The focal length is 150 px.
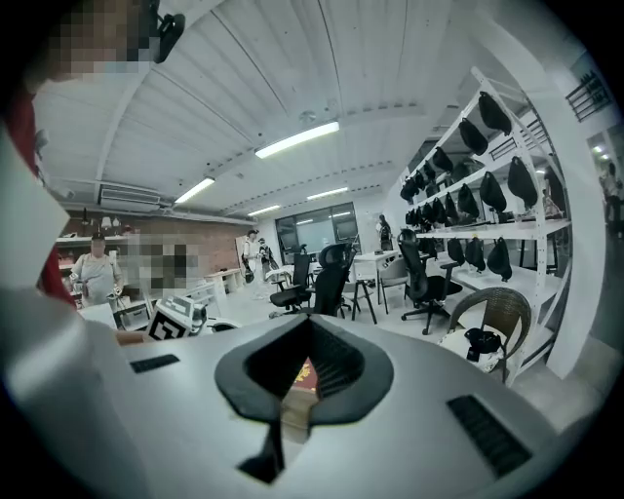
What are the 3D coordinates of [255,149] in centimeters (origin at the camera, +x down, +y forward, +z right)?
(-130.7, 175.6, -76.2)

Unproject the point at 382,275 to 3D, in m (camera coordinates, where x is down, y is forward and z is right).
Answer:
(0.425, 1.875, 0.976)

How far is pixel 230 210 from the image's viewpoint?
4.520m

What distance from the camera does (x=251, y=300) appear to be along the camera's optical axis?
11.306ft

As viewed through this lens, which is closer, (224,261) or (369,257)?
(369,257)

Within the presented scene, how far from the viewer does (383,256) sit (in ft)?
7.691

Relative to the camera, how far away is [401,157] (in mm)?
2948

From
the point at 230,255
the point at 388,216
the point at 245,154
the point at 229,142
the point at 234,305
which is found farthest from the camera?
the point at 230,255

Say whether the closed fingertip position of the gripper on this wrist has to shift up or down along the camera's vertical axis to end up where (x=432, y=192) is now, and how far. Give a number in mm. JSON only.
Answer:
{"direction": "up", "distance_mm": 726}

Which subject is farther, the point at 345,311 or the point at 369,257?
the point at 369,257

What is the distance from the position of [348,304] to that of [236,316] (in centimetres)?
217.5

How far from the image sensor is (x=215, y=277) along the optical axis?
3.894 meters

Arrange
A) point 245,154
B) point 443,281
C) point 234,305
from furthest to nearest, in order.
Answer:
point 234,305 > point 245,154 > point 443,281

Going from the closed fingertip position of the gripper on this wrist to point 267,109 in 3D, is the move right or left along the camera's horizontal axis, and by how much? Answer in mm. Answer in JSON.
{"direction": "left", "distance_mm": 543}

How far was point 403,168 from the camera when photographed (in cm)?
326.8

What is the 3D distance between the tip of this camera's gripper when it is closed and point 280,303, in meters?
1.969

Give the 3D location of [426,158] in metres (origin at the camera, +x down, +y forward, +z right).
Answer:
(-0.924, 1.207, 1.237)

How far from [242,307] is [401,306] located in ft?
10.364

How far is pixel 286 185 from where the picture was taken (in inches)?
153.15

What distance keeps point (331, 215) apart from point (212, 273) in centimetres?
410.1

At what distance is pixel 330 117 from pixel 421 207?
1775 mm

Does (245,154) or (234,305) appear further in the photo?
(234,305)

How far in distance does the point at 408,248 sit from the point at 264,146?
2163mm

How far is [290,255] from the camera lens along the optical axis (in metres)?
4.681

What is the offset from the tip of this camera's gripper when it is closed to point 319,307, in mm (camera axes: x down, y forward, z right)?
(378, 848, 61)

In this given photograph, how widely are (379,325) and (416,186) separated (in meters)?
1.858

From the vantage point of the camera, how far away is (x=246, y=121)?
1531 mm
